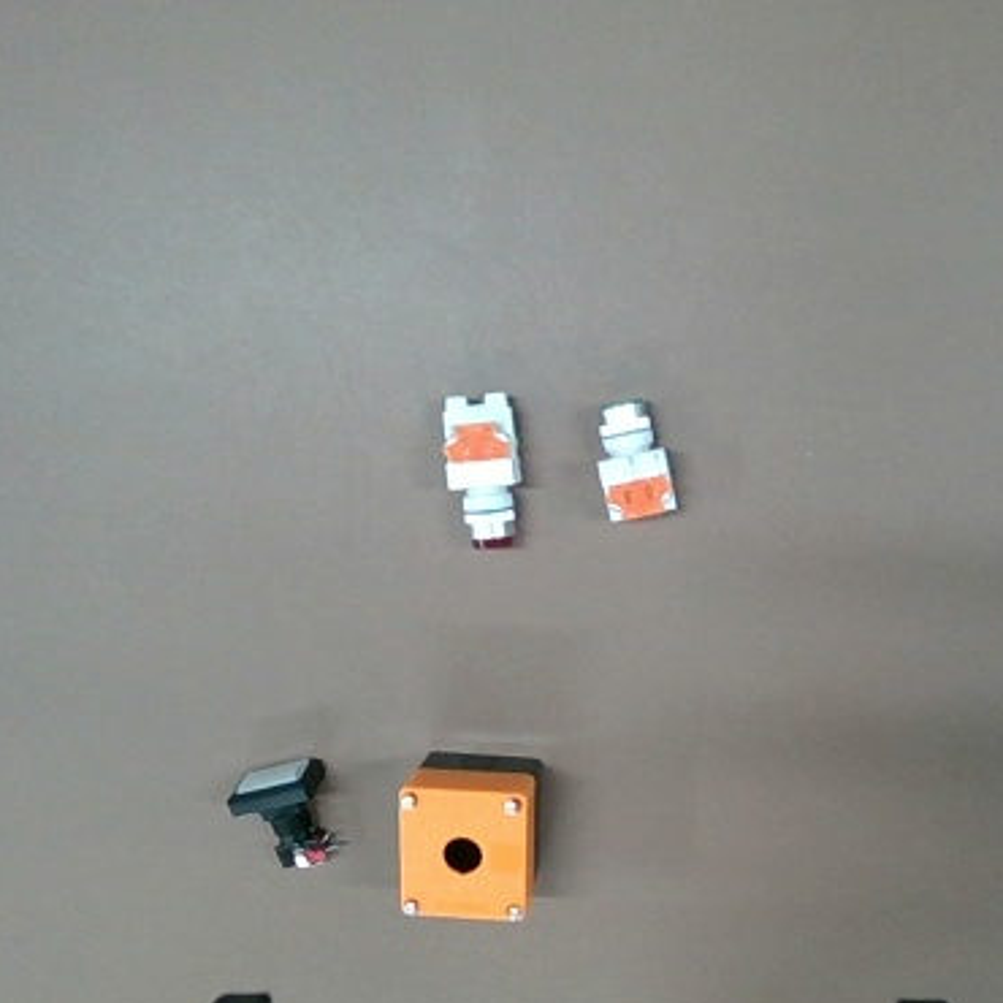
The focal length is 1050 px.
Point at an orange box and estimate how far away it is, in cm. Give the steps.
Location: (464, 811)
Edges: (400, 832), (535, 840)
Span in pixels = sqrt((535 - 400)**2 + (840 - 832)**2) = 135 px
Real span ~ 7.5 cm
Distance = focal length * real span / span in pixels = 1050 * 7.5 / 135 = 58.3 cm
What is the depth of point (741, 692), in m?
0.62
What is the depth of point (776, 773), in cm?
63.6
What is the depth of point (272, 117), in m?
0.56
